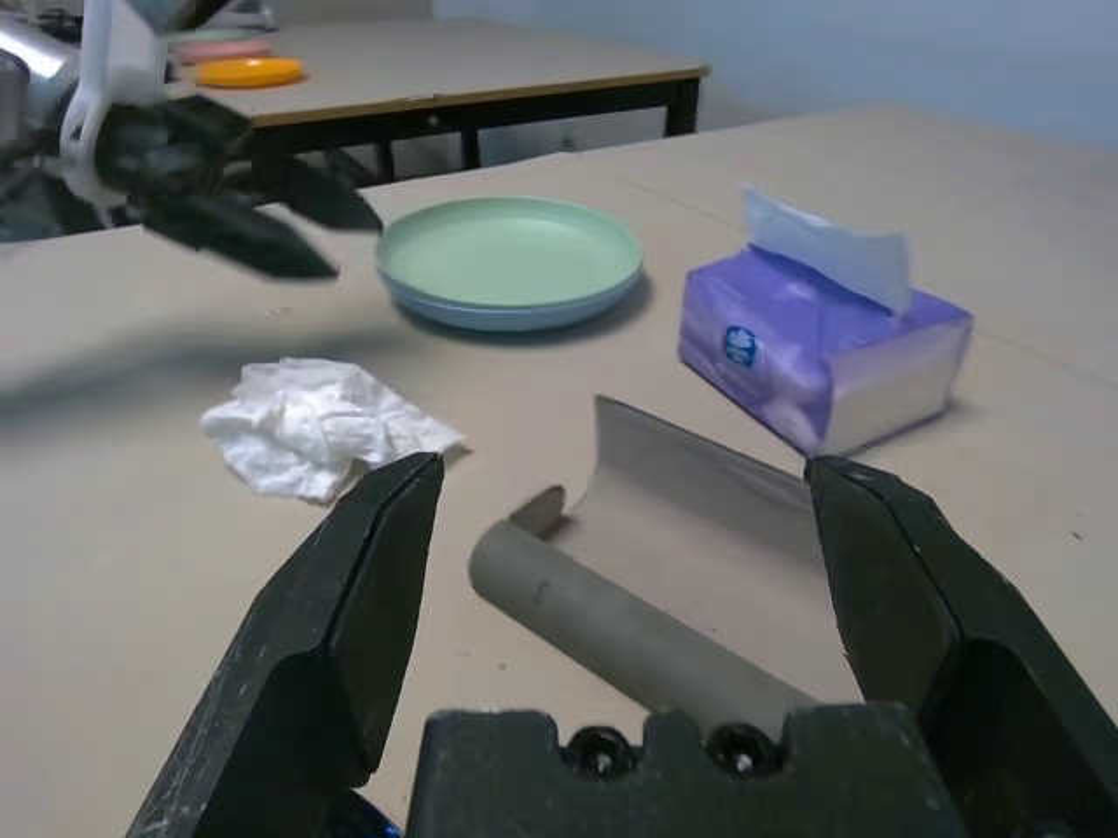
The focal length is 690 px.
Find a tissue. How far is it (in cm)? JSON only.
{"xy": [301, 419], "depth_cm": 31.6}
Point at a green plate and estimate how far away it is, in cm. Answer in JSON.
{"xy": [479, 252], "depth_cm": 52.5}
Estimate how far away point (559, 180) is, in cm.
73.2
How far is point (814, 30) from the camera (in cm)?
152.7
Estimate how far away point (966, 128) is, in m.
0.978
